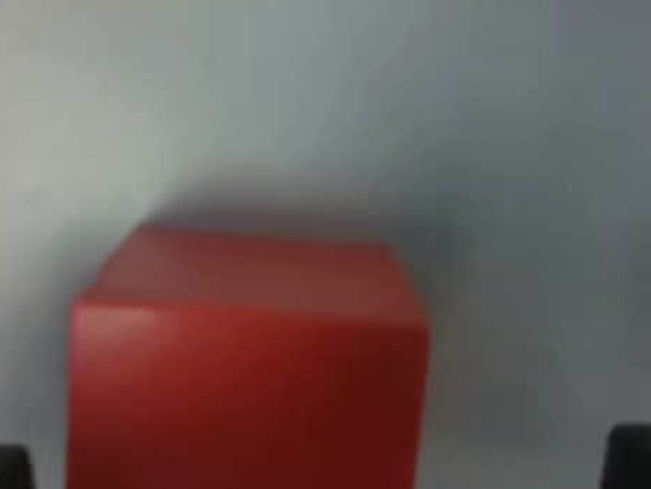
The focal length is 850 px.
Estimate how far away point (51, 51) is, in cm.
12.2
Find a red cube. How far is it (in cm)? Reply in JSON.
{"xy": [252, 346], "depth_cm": 9.7}
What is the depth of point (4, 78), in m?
0.123
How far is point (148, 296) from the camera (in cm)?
9.5
